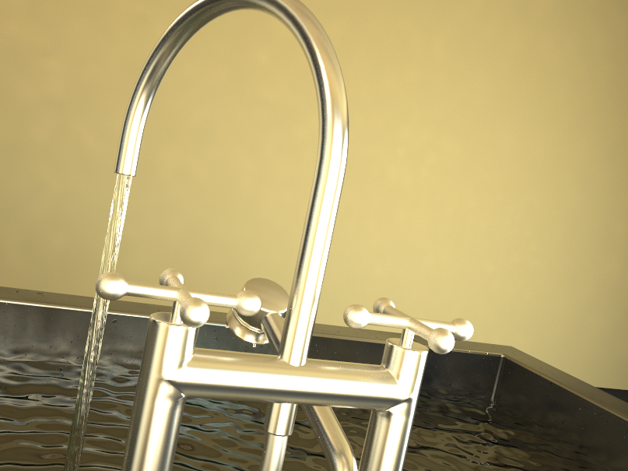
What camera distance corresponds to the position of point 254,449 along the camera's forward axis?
1.09m

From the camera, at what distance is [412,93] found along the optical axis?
4.11m

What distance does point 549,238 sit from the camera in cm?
462

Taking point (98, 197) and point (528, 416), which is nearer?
point (528, 416)

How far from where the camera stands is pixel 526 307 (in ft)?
15.2

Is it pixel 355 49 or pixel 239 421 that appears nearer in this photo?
pixel 239 421

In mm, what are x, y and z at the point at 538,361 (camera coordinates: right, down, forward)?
(542, 304, 1658)

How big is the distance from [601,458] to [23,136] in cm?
301

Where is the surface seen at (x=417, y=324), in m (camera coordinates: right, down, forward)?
(0.07, 0.06, 0.47)

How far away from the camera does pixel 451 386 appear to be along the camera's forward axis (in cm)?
162

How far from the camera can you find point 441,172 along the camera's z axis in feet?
14.0

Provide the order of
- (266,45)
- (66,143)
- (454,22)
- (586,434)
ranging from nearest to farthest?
1. (586,434)
2. (66,143)
3. (266,45)
4. (454,22)

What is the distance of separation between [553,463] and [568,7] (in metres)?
3.82

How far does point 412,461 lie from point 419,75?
10.7 ft

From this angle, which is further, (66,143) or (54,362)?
(66,143)

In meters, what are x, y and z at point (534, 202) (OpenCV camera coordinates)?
(1.45, -0.22, 4.54)

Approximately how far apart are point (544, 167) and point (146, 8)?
2.67m

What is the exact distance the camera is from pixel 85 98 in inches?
137

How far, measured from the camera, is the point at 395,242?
4224 mm

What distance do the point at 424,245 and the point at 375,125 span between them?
2.68 ft

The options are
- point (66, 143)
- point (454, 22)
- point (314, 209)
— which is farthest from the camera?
point (454, 22)

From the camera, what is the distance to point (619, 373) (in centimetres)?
503

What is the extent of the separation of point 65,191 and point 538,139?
2.92 metres
